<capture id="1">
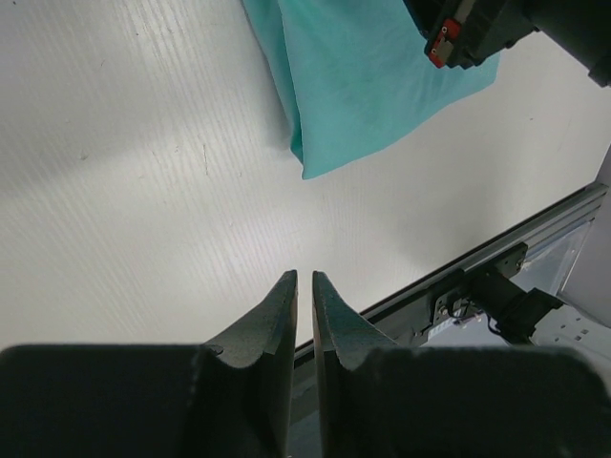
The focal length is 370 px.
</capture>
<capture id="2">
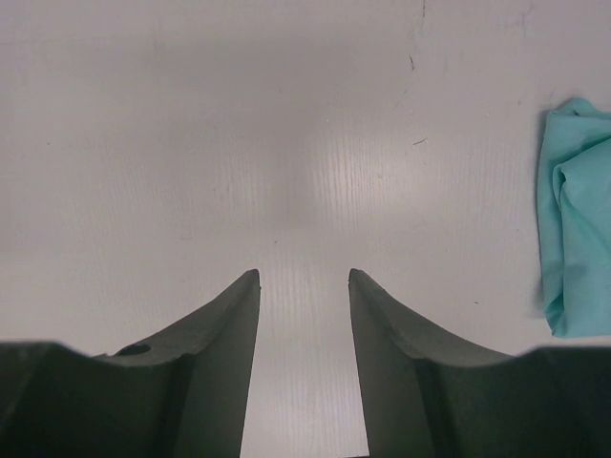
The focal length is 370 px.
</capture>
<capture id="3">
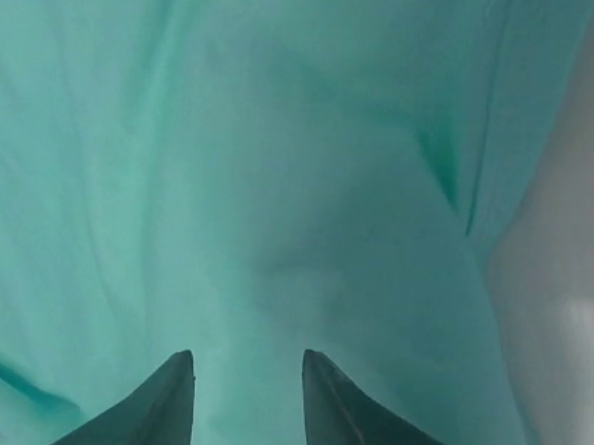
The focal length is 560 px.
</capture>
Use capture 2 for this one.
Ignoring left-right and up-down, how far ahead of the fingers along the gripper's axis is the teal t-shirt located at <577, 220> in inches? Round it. 5 inches.
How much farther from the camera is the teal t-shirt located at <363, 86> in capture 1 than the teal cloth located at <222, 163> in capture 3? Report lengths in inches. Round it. 3 inches.
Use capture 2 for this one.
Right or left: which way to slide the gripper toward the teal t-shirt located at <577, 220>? Right.
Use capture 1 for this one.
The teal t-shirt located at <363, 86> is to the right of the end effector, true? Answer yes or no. Yes.
